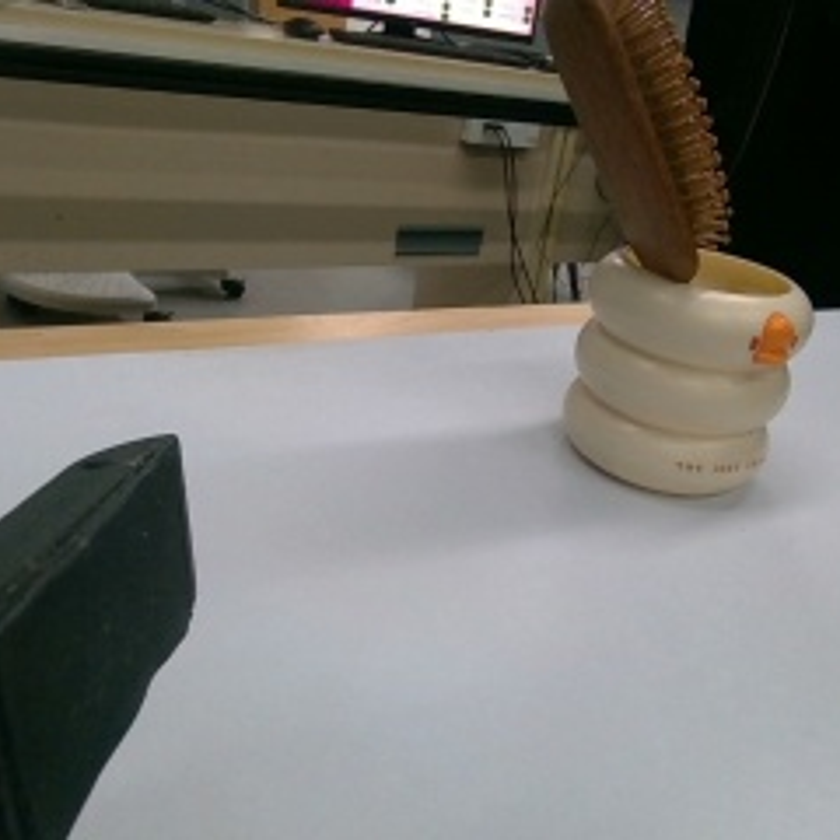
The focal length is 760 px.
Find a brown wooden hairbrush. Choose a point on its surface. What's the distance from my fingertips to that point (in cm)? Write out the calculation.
Where the fingertips would meet: pixel (523, 463), depth ≈ 11.2 cm
Brown wooden hairbrush: pixel (624, 64), depth ≈ 27.3 cm
Forward = object depth - fingertip depth = 27.3 - 11.2 = 16.1 cm
Right of the fingertips ≈ 5.2 cm
Down from the fingertips ≈ -13.5 cm
Distance = sqrt(forward^2 + right^2 + down^2) = sqrt(16.1^2 + 5.2^2 + (-13.5)^2) = 21.6 cm
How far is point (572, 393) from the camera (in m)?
0.38
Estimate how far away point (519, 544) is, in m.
0.31
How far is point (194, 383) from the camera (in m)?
0.39
